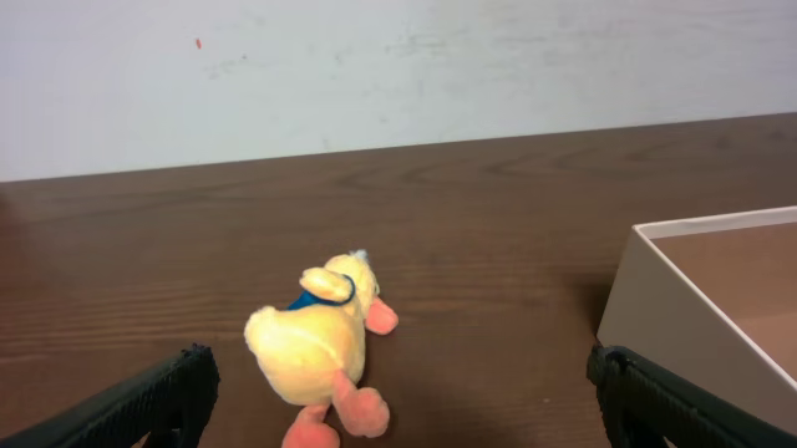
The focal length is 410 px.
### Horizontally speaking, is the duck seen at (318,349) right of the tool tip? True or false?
false

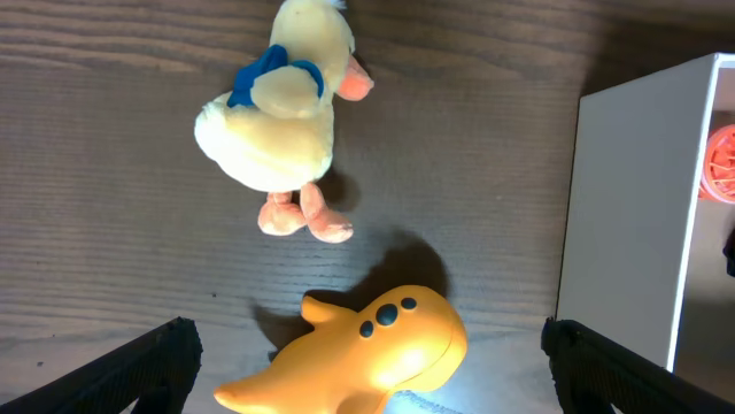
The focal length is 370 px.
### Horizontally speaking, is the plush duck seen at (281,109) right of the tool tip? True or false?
false

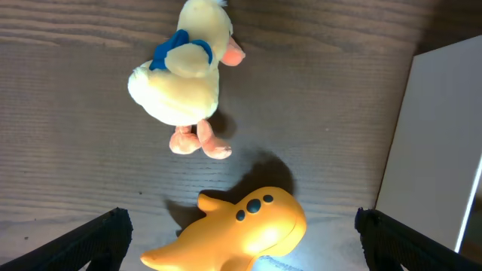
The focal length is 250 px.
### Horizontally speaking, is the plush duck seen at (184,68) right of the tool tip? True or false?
false

